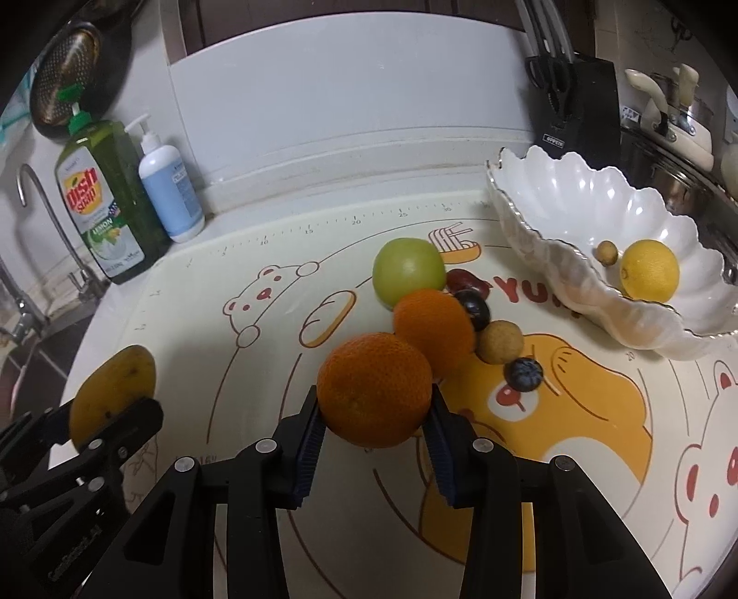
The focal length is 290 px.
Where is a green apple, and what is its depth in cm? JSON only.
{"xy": [408, 265], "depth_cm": 16.2}
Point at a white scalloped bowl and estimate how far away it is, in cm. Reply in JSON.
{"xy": [557, 208], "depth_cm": 25.5}
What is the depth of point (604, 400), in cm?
13.0
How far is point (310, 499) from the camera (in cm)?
11.9
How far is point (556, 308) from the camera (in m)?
0.182
